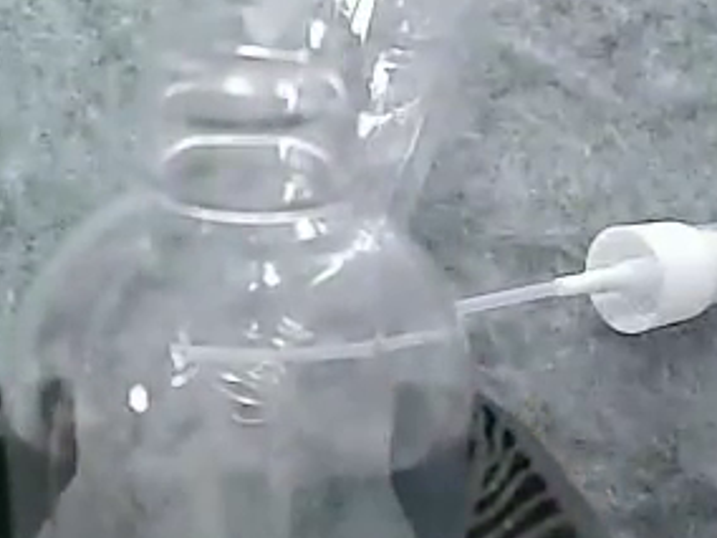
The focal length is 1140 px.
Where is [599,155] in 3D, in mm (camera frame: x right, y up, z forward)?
(62, 29, 296)

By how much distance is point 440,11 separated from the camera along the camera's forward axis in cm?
30.4

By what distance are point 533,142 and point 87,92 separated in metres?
0.113

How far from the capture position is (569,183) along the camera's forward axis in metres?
0.288

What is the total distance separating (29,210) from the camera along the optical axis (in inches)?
9.67

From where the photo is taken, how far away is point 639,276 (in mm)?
253

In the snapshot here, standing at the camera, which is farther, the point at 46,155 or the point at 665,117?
the point at 665,117

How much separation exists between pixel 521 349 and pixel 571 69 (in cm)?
9.0

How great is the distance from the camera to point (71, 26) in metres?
0.274

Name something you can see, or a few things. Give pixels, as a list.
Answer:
- bottle [263,238]

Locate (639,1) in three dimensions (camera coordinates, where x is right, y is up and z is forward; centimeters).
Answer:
(8.1, 7.7, 32.9)

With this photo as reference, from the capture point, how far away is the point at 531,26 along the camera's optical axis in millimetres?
313

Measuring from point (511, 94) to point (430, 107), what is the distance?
25mm

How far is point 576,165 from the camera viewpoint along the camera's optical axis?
29.2cm

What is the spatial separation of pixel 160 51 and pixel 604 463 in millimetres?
141

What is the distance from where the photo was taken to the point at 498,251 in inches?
10.69
